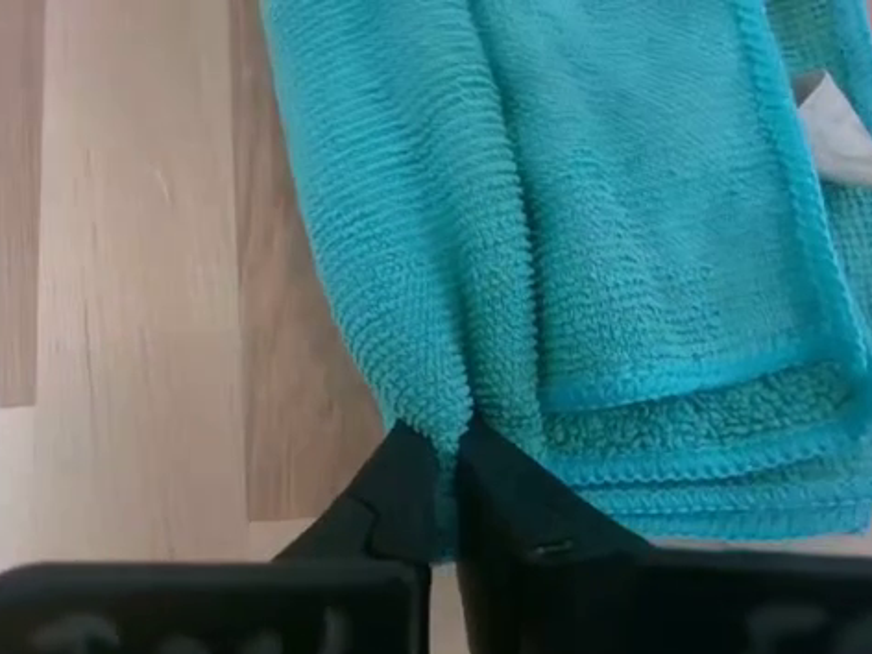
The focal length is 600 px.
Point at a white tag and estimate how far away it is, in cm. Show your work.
Pixel: (837, 128)
Edge pixels: (805, 72), (863, 188)
Apparent span = √((863 - 805)² + (188 - 72)²) = 130 px
True span ≈ 2.5 cm
Depth = focal length · true span / apparent span = 600 · 2.5 / 130 = 11.5 cm
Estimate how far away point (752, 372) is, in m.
0.107
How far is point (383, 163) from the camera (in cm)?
11.4
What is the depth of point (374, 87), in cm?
11.7
